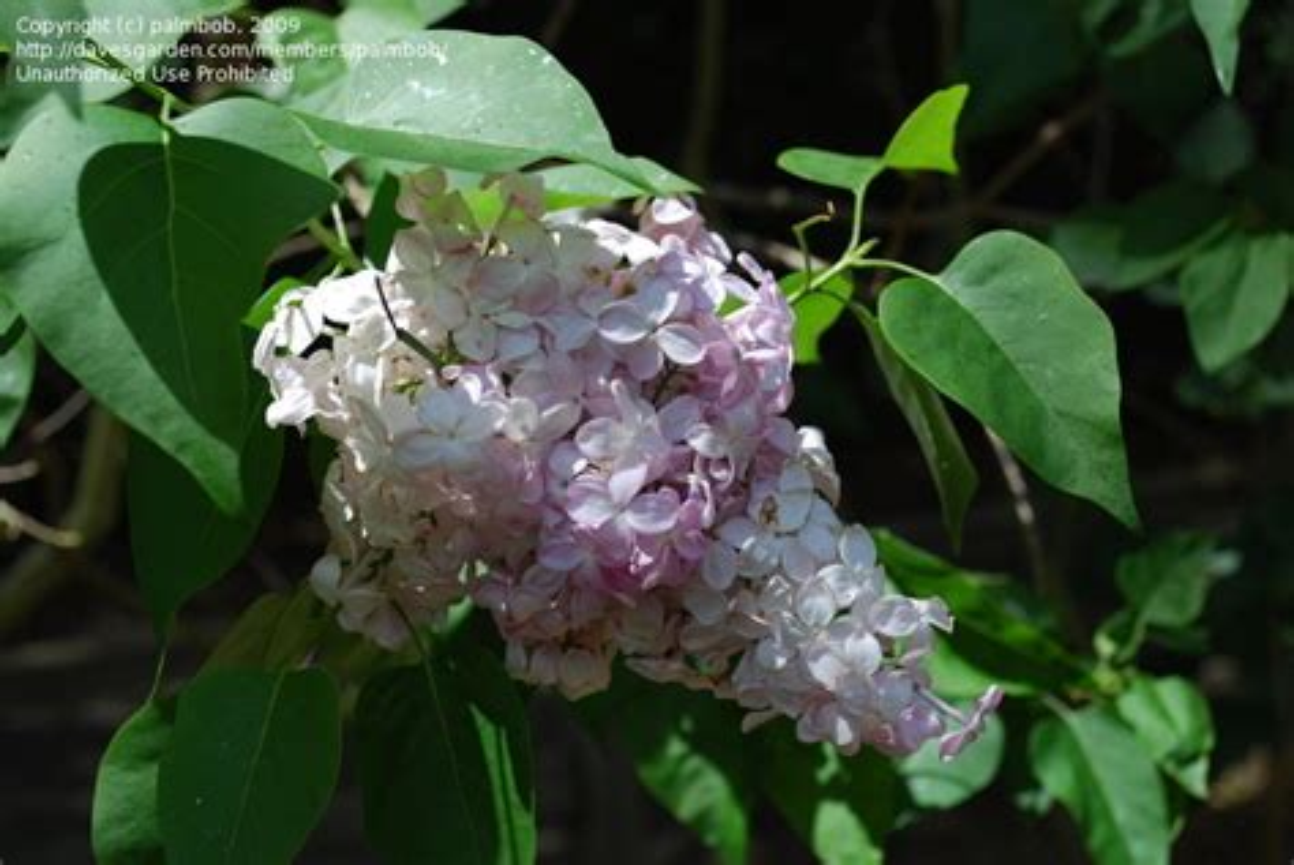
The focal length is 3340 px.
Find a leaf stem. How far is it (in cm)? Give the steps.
Position in the image: (135, 77)
Opposite edges: (85, 39), (189, 110)
Apparent size = sqrt((189 - 85)^2 + (110 - 39)^2) = 126 px
Real size ≈ 2.6 cm
Distance from the camera = focal length * real size / apparent size = 3340 * 2.6 / 126 = 68.9 cm
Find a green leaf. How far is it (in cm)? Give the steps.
Position in the image: (465, 107)
Opposite edges: (304, 102), (601, 121)
Apparent size = sqrt((601 - 304)^2 + (121 - 102)^2) = 298 px
Real size ≈ 6.1 cm
Distance from the camera = focal length * real size / apparent size = 3340 * 6.1 / 298 = 68.4 cm
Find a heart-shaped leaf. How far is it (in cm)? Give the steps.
Position in the image: (1022, 361)
Opposite edges: (945, 268), (1137, 522)
Apparent size = sqrt((1137 - 945)^2 + (522 - 268)^2) = 318 px
Real size ≈ 6.8 cm
Distance from the camera = focal length * real size / apparent size = 3340 * 6.8 / 318 = 71.4 cm
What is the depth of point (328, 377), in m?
0.679
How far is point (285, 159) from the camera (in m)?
0.665
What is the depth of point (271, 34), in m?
0.888
